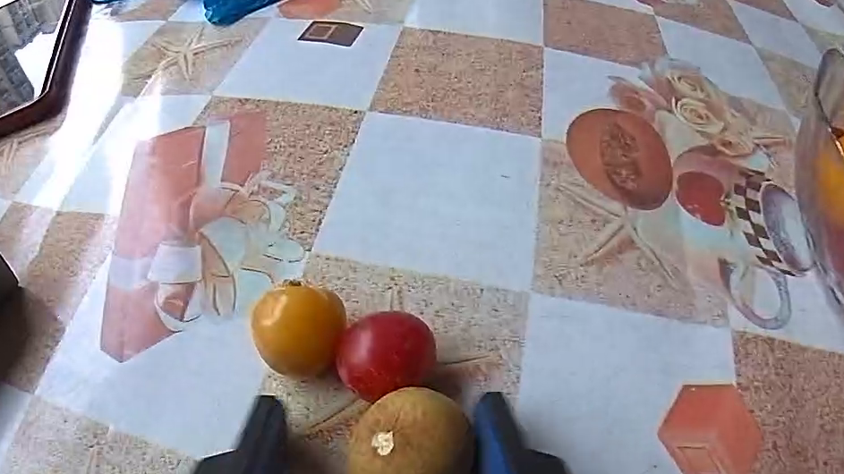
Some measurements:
Starting at the red cherry tomato near column 387, row 350 and applying the offset to the dark phone near column 14, row 80 twice, on which side of the dark phone near column 14, row 80 do you land, right or left?
[A] left
[B] right
=> [A] left
If the picture were gradually cropped from its left side, which of the dark phone near column 14, row 80 or the red cherry tomato near column 387, row 350 would survive longer?
[A] the dark phone
[B] the red cherry tomato
=> [B] the red cherry tomato
Does the round brown fruit near column 413, row 451 miss out on being the more distant of it and the dark phone near column 14, row 80 from the lens?
[A] yes
[B] no
=> [A] yes
With only the camera's flash as light, would the dark phone near column 14, row 80 receive more flash light than the yellow tomato near column 298, row 322?
[A] no
[B] yes
=> [A] no
